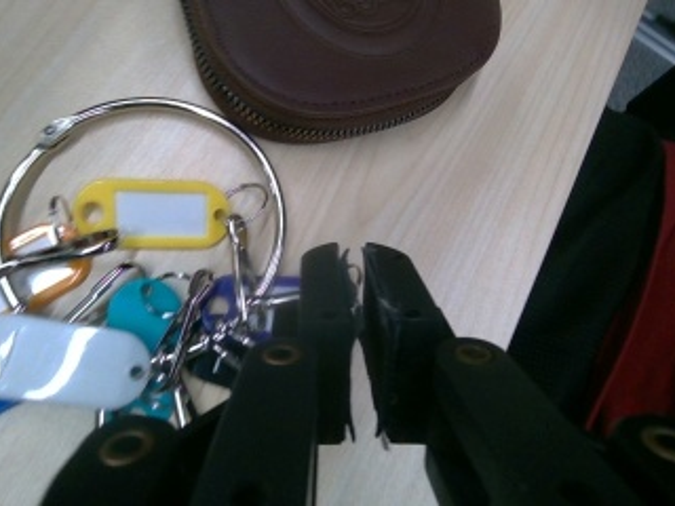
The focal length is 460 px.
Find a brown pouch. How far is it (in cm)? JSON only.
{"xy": [325, 70], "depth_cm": 14.1}
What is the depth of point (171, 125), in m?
0.156
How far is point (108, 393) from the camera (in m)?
0.125
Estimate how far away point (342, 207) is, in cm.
16.6
